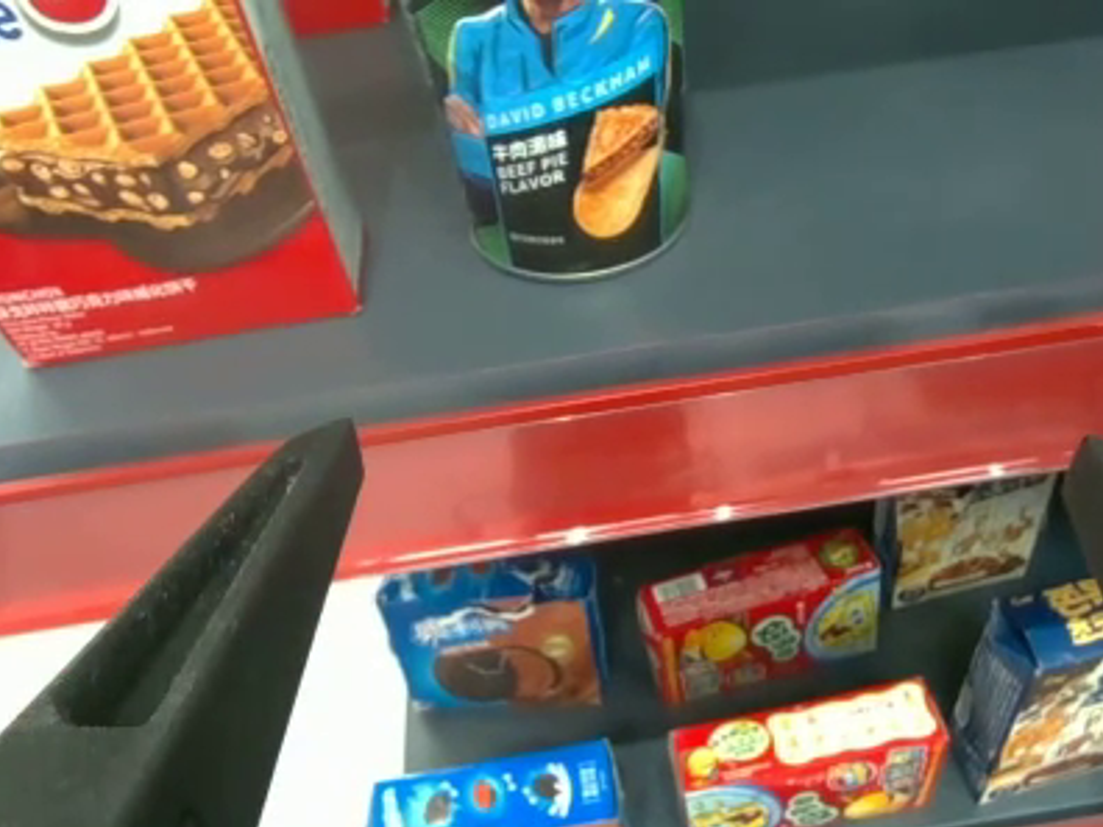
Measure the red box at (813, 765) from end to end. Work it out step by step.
True size ≈ 14.6 cm
Opposite edges: (682, 793), (947, 737)
Size in the image = sqrt((947 - 682)^2 + (793 - 737)^2) = 271 px
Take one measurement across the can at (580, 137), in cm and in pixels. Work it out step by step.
True size ≈ 5.8 cm
Opposite edges: (450, 141), (684, 135)
Size in the image = sqrt((684 - 450)^2 + (141 - 135)^2) = 234 px
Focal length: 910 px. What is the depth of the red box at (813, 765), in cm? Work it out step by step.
Distance from the camera = focal length * true size / size in the image = 910 * 14.6 / 271 = 49.0 cm
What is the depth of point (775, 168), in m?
0.28
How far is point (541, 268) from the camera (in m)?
0.24
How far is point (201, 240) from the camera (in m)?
0.22
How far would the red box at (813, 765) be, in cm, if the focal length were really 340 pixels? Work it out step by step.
Distance from the camera = focal length * true size / size in the image = 340 * 14.6 / 271 = 18.3 cm
